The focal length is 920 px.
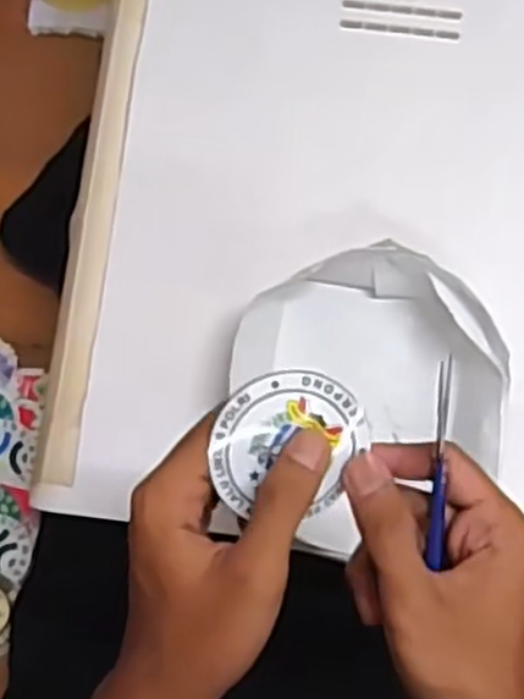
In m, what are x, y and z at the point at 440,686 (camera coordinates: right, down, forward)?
(0.071, 0.133, 0.354)

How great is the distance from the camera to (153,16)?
0.661 meters

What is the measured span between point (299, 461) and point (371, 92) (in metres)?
0.375

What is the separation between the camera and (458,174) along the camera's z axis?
650 mm

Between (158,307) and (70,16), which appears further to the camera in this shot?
(70,16)

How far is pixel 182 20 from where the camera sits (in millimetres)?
661

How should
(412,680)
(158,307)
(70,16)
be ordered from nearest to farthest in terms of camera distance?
(412,680) < (158,307) < (70,16)

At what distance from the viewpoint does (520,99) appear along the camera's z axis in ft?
2.140

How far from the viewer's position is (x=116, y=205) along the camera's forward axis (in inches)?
24.70

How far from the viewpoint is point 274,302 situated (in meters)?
0.602

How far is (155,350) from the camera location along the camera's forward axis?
2.020 ft

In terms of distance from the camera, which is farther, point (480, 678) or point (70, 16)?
point (70, 16)

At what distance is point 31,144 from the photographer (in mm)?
817

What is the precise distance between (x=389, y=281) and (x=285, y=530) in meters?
0.269

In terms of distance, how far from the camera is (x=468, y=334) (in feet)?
1.805

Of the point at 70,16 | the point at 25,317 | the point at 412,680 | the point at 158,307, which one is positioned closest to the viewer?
the point at 412,680

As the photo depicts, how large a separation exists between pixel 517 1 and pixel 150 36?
10.07 inches

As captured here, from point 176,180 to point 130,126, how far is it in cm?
4.8

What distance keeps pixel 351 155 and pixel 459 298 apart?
0.496 feet

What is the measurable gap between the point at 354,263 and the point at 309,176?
0.327ft

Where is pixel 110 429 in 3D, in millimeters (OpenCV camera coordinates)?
(-100, 53, 600)

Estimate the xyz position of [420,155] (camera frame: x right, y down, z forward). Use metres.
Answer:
(0.110, -0.133, 0.653)

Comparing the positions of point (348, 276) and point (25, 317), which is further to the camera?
point (25, 317)
